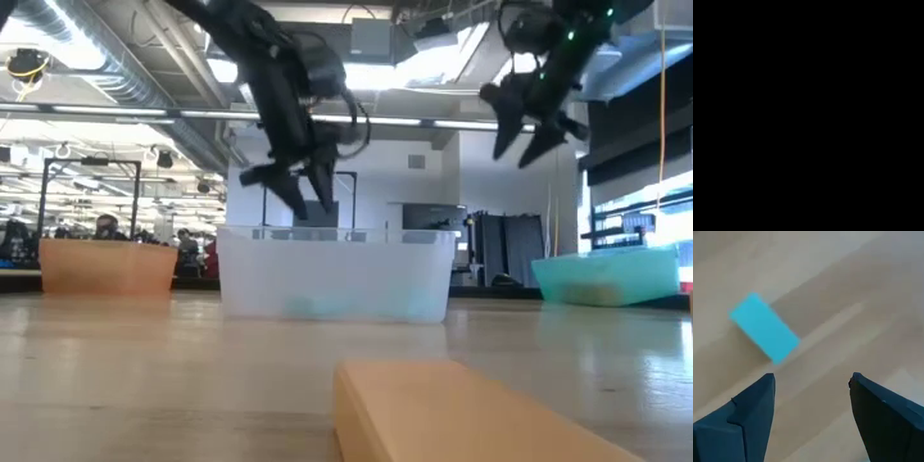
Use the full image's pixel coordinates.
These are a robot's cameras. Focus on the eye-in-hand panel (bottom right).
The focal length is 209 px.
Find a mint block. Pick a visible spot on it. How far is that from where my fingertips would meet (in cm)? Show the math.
Where the fingertips would meet: pixel (809, 385), depth ≈ 11.0 cm
Mint block: pixel (764, 327), depth ≈ 18.8 cm
Ahead = object depth − fingertip depth = 18.8 − 11.0 = 7.8 cm
Right of the fingertips ≈ -3.3 cm
Down from the fingertips ≈ -3.8 cm
Distance = √(ahead² + right² + down²) = √(7.8² + (-3.3)² + (-3.8)²) = 9.3 cm
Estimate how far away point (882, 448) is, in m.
0.07
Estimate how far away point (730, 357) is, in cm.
20.9
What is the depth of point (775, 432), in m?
0.22
